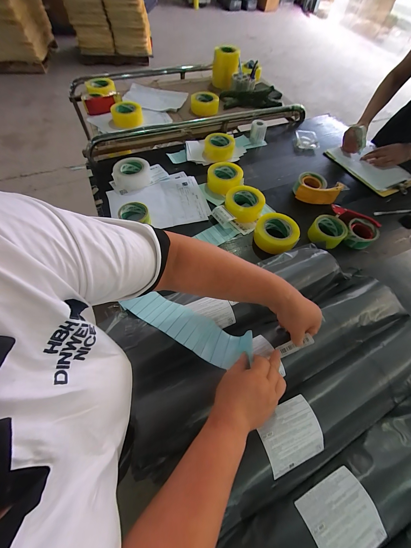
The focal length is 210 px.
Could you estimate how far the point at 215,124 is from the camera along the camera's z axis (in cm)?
99.4

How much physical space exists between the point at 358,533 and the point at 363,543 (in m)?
0.02

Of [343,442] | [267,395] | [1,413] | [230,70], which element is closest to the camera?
[1,413]

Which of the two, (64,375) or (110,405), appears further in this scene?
(110,405)

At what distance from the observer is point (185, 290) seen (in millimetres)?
361

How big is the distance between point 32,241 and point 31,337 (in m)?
0.08

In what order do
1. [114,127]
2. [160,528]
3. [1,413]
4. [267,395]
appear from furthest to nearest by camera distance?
1. [114,127]
2. [267,395]
3. [160,528]
4. [1,413]

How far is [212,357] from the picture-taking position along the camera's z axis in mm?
416

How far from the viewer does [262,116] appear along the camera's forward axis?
3.475ft

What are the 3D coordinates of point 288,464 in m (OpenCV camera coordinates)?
(0.138, 0.316, 0.354)

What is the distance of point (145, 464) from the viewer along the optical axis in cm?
35.7

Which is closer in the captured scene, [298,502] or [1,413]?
[1,413]

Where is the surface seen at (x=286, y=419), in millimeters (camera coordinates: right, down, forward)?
(142, 256, 373)

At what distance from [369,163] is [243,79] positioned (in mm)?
797

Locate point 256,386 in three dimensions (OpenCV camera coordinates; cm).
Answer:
(7.7, 17.2, 32.5)

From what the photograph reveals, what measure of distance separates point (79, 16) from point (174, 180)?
7.077ft

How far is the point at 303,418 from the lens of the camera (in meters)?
0.37

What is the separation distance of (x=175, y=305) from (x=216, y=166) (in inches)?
24.25

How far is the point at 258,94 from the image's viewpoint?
1.11 m

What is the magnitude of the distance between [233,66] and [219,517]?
183.3 cm

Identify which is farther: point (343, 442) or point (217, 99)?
point (217, 99)

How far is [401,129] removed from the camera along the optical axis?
1057 millimetres

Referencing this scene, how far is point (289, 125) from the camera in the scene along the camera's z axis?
115.9cm
